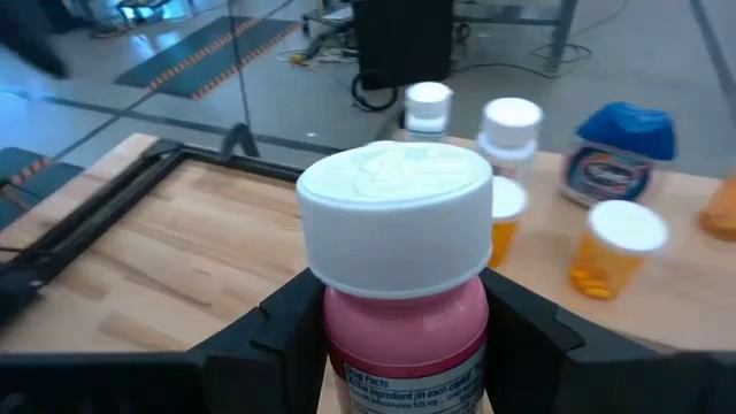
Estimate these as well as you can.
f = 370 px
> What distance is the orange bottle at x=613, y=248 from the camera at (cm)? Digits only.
24.1
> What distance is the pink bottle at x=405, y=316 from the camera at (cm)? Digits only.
7.1
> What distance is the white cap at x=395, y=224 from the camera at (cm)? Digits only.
6.3
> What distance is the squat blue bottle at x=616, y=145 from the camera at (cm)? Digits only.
28.9
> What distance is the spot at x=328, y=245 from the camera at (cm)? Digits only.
6.9
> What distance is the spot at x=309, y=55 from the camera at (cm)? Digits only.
306.9
